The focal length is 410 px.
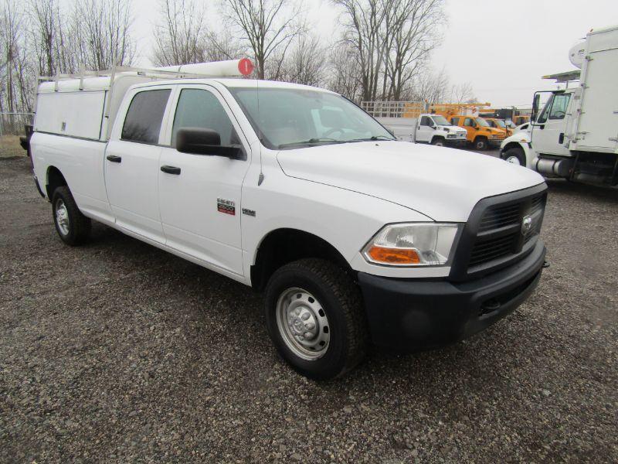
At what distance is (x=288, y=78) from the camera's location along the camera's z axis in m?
31.1

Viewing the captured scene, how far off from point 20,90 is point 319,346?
25522 millimetres

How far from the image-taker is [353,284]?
94.3 inches

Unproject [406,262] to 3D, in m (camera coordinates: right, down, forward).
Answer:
(0.50, 0.15, 2.10)

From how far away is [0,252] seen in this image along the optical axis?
5020 millimetres

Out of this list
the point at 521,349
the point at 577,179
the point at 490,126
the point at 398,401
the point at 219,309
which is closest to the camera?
the point at 398,401

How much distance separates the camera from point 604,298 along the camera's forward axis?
13.1ft

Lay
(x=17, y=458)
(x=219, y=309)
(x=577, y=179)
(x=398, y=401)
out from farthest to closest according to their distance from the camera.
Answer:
(x=577, y=179), (x=219, y=309), (x=398, y=401), (x=17, y=458)

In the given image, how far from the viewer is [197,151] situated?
2770 millimetres

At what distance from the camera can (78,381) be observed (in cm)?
264

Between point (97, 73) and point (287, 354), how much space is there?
4.57m

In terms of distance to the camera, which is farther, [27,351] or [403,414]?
[27,351]

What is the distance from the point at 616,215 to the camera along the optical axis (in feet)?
25.3

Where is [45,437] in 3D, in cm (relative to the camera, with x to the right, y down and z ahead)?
(-139, 109, 220)

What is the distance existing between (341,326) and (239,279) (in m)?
0.99

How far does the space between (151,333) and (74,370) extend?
59 centimetres

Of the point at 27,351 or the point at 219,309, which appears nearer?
the point at 27,351

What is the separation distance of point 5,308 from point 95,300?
705 millimetres

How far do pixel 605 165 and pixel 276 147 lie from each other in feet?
29.3

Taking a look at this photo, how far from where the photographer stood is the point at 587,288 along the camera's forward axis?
13.9 ft

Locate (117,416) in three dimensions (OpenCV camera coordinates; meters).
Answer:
(-1.09, 1.05, 2.36)

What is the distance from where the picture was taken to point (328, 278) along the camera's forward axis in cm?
238

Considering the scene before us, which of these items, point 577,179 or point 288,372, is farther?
point 577,179
